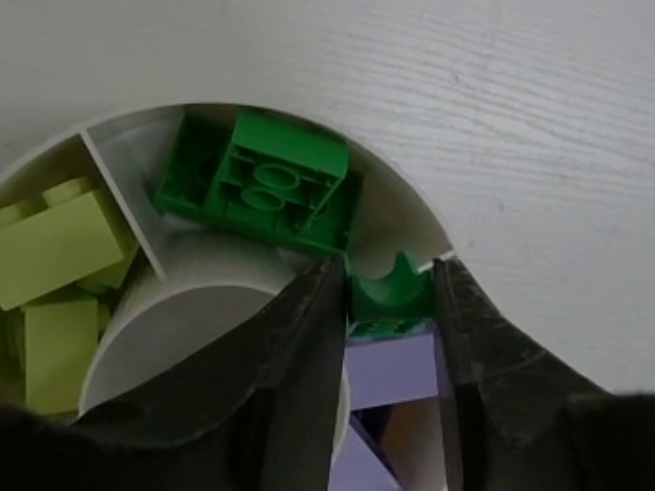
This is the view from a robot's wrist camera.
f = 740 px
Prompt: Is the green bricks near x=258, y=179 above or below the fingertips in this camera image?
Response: Above

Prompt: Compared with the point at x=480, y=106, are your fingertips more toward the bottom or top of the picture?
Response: Bottom

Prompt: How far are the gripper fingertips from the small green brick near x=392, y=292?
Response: 10 mm

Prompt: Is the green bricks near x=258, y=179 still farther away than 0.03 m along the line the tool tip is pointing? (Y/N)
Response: Y

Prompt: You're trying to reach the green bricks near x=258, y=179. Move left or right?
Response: Left

